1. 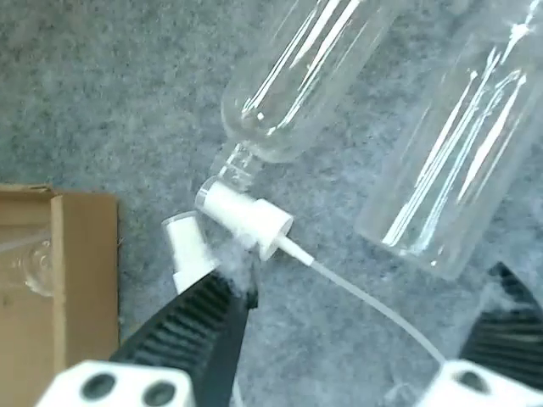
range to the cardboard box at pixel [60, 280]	15.6 cm
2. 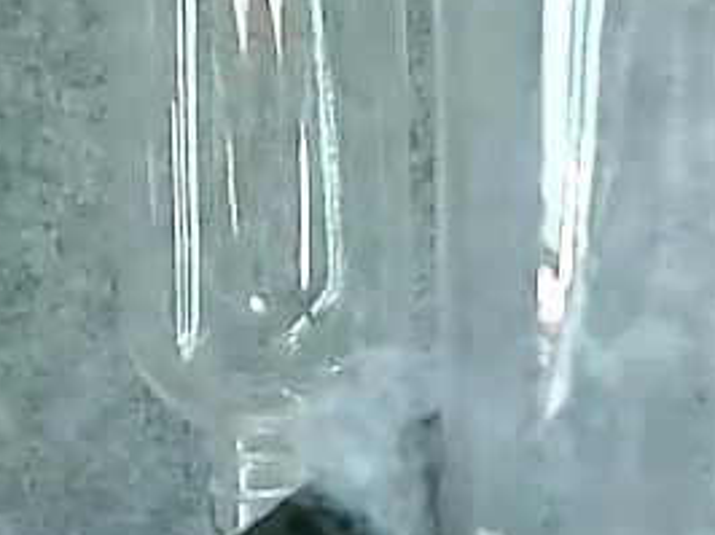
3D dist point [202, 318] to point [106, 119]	3.7 cm
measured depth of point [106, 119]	20.9 cm
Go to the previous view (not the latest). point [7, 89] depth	20.8 cm
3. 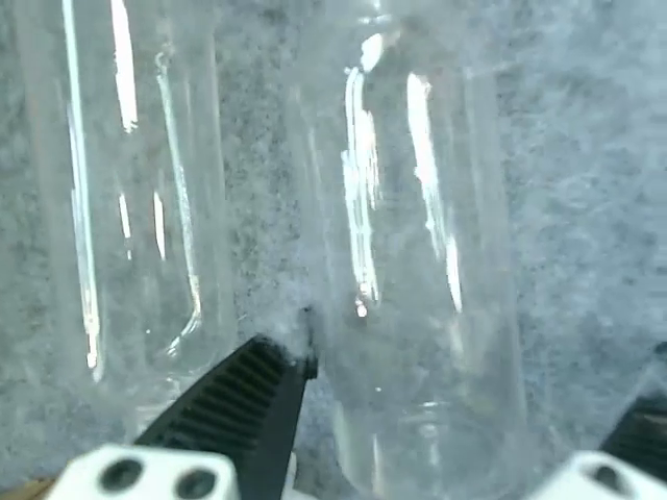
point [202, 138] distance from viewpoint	12.9 cm
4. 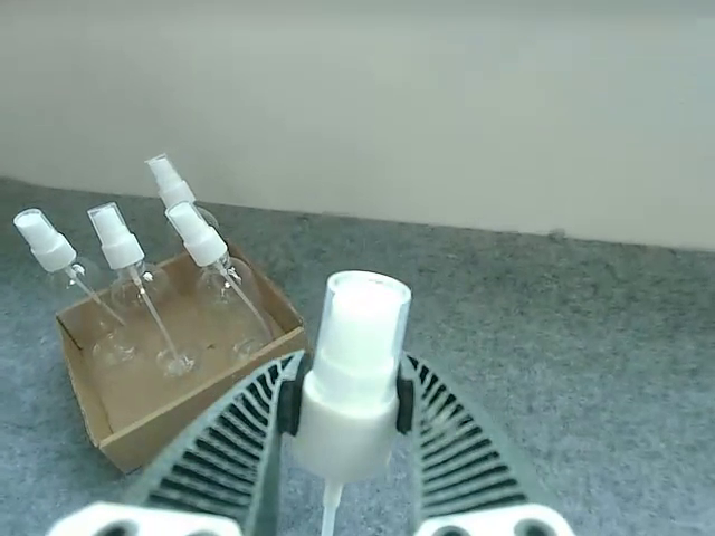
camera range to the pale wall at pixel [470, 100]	40.9 cm
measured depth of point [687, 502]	28.9 cm
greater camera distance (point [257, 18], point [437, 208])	point [437, 208]
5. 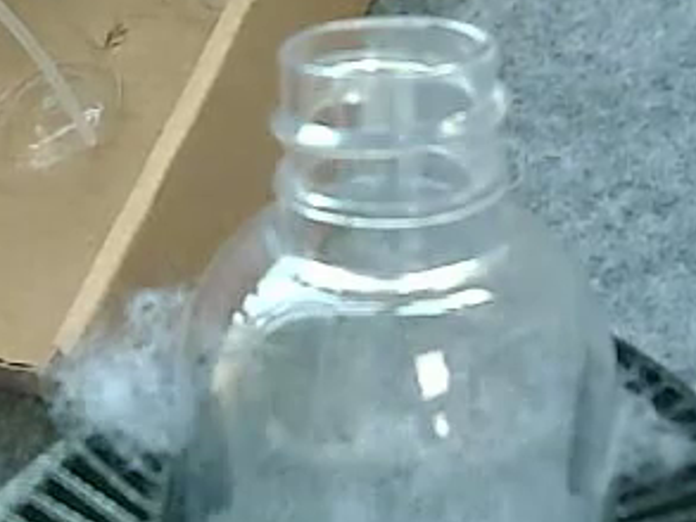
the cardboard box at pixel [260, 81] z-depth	20.2 cm
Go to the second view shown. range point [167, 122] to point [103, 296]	3.3 cm
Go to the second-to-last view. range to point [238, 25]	42.3 cm
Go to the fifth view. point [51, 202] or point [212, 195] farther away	point [51, 202]
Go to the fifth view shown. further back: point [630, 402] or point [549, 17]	point [549, 17]
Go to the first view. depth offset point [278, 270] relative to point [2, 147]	-3.1 cm
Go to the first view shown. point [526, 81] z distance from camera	15.5 cm
